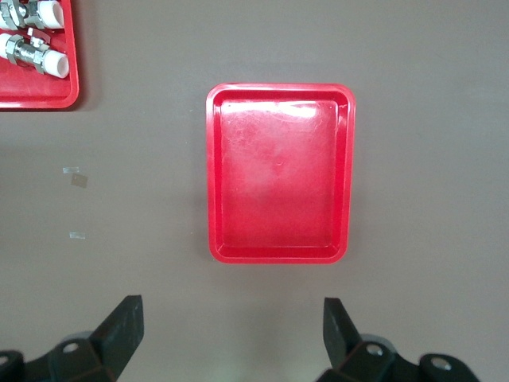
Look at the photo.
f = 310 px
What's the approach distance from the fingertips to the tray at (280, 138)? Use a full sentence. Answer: The gripper's remaining advance to be level with the tray at (280, 138) is 42.9 centimetres.
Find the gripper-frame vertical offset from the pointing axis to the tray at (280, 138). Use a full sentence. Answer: In the gripper's frame, the vertical correction needed to align with the tray at (280, 138) is 11.1 centimetres up.
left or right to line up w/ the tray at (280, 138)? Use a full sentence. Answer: With the gripper as reference, the tray at (280, 138) sits to the right.
